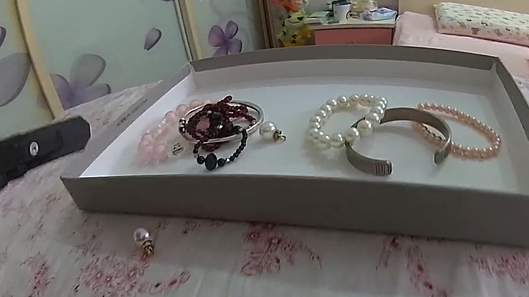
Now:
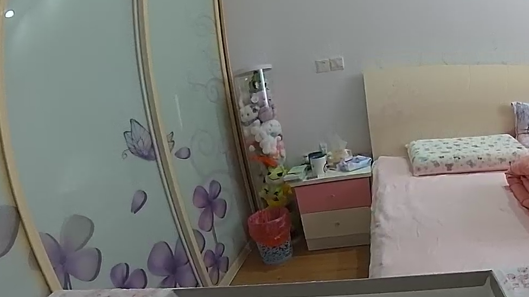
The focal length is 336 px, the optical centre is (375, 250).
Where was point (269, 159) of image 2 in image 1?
[291, 3]
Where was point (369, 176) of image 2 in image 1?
[392, 28]
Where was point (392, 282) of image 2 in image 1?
[403, 50]
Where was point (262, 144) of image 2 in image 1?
out of view
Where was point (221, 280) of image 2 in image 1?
hidden
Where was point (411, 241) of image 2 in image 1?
hidden
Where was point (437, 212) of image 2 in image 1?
hidden
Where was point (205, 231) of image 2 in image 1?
hidden
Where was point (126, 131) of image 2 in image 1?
out of view
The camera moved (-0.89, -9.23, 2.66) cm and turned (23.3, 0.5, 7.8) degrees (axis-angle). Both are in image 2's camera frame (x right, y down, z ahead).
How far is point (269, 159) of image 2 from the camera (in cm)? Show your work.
In image 1: (291, 3)
Lens distortion: too large to triangulate
Estimated depth ~ 195.0 cm
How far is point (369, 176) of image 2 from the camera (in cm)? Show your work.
In image 1: (392, 28)
Lens distortion: too large to triangulate
Estimated depth ~ 183.0 cm
